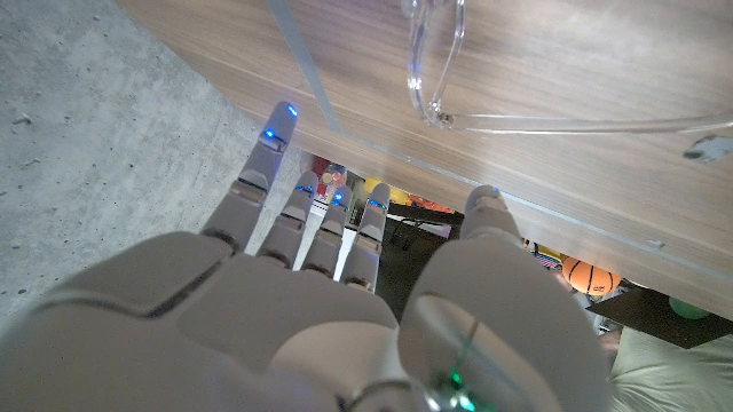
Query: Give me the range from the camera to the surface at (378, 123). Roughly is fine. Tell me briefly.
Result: Maybe 29 centimeters.
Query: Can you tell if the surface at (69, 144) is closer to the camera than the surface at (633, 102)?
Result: No
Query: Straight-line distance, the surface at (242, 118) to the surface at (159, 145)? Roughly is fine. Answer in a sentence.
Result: They're about 18 centimeters apart.
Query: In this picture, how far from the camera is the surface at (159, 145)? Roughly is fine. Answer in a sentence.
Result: It's 37 centimeters away.
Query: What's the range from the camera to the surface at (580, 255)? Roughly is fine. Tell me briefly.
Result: Somewhere near 51 centimeters.
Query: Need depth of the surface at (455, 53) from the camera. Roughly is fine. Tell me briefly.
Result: 14 centimeters.
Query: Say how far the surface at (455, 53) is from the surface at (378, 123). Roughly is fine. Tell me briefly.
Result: Estimated: 16 centimeters.
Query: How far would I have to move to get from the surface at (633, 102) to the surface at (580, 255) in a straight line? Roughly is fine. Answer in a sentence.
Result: The distance is about 50 centimeters.
